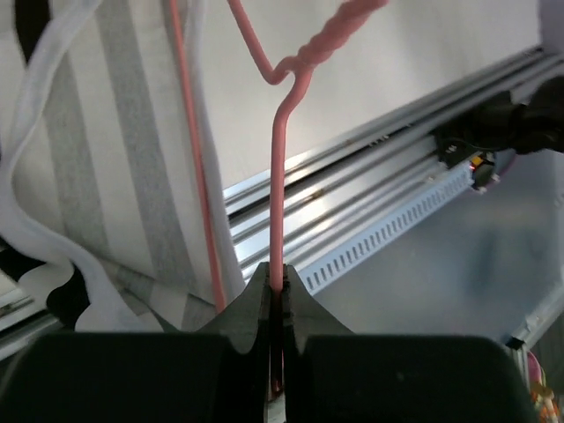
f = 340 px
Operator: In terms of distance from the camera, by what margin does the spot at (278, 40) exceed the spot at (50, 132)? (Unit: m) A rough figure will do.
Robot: roughly 0.10m
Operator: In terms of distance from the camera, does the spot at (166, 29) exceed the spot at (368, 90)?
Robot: no
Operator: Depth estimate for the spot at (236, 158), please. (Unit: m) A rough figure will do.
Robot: roughly 0.36m
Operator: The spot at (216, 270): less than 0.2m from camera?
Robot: no
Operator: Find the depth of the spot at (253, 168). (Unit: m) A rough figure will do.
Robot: roughly 0.37m
